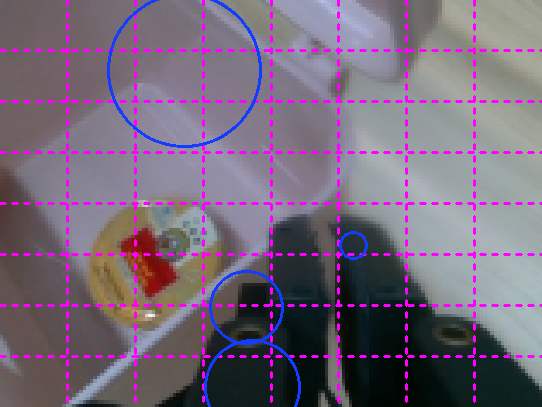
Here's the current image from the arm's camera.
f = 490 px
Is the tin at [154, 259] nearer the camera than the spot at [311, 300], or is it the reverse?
The spot at [311, 300].
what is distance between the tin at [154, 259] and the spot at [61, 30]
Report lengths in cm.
Around 14.6 cm.
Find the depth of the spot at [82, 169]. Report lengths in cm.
Around 30.3 cm.
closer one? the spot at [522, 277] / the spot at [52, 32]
The spot at [522, 277].
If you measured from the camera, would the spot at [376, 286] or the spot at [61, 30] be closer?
The spot at [376, 286].
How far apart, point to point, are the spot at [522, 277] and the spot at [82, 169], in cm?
Around 25.6 cm.
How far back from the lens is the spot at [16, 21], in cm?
Around 26.9 cm.
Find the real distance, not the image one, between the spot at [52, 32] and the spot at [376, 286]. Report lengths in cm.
Around 27.4 cm.
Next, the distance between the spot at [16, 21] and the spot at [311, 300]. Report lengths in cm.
Around 26.7 cm.
